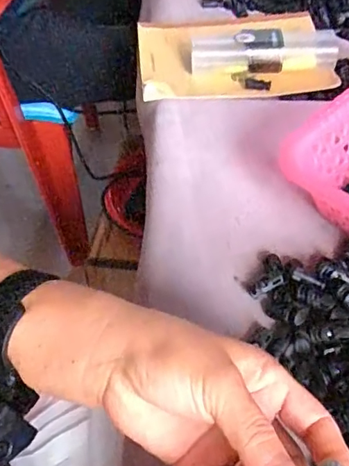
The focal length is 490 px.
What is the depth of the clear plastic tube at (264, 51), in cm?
53.5
